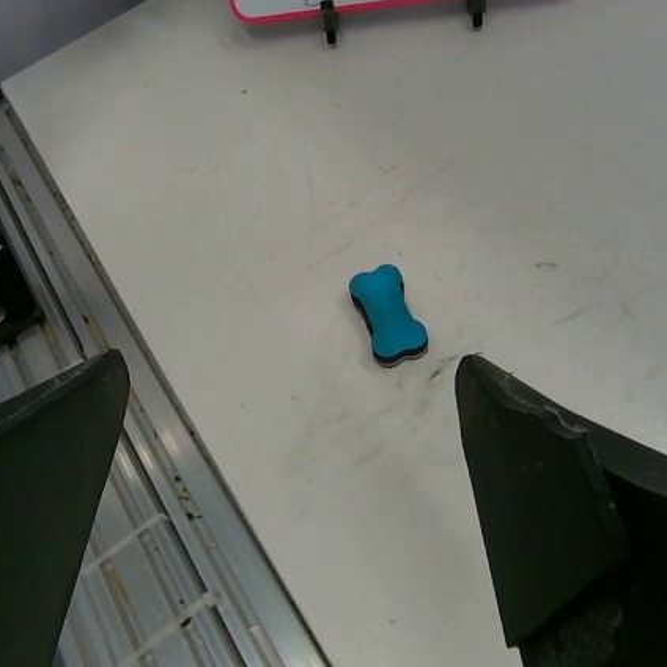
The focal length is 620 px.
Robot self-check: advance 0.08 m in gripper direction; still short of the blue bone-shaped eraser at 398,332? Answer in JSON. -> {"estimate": true}
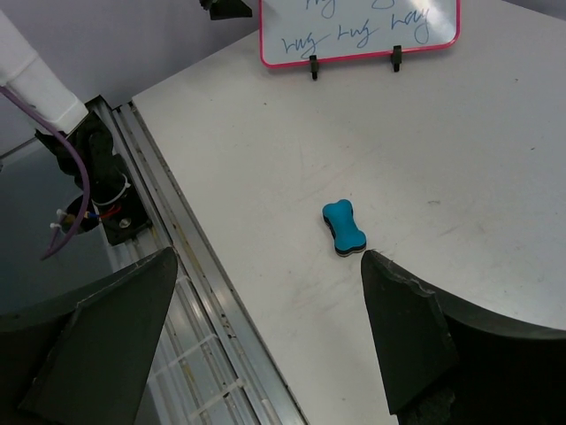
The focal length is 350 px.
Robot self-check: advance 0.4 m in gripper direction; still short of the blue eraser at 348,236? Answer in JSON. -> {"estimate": false}
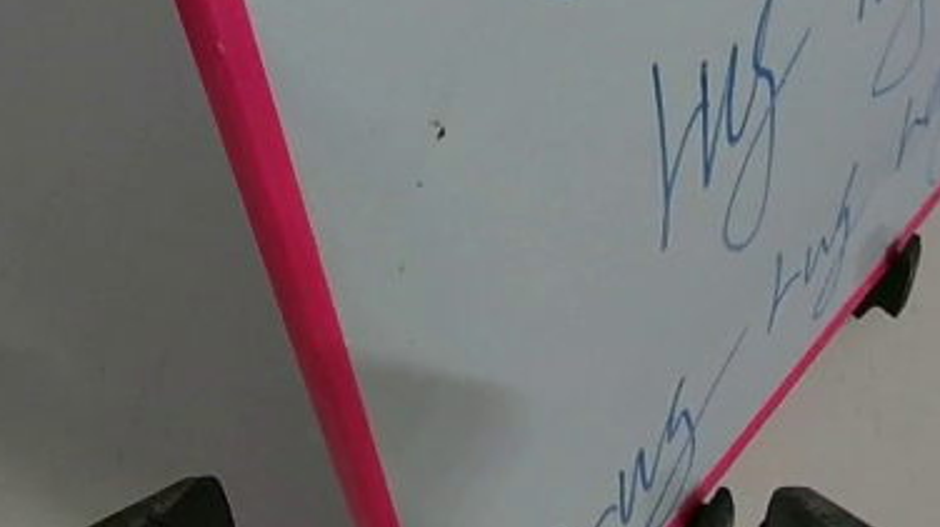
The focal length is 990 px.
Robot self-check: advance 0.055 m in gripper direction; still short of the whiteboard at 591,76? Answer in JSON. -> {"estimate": true}
